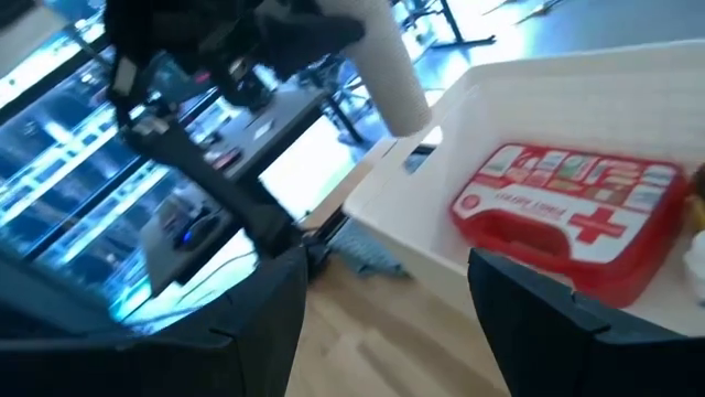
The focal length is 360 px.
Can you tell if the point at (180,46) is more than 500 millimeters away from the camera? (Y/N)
N

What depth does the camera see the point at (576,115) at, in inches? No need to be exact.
18 inches

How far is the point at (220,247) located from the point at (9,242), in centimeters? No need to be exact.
322 centimeters

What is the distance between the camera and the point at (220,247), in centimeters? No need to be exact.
106 centimeters

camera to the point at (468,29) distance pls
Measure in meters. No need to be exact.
3.22 meters

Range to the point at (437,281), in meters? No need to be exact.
0.42 meters

